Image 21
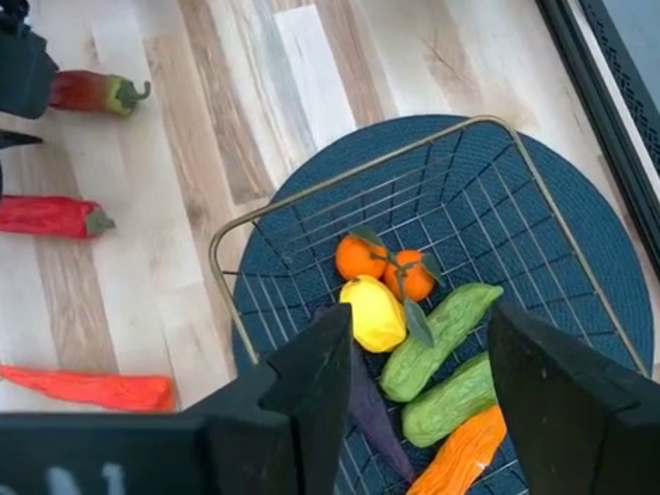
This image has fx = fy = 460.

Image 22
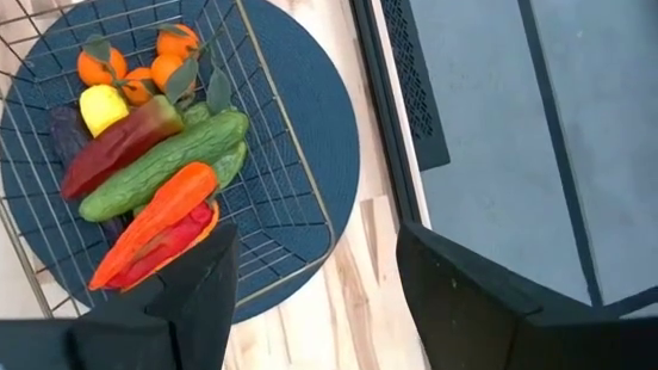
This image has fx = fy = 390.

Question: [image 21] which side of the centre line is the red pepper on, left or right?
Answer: left

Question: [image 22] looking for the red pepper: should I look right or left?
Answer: left

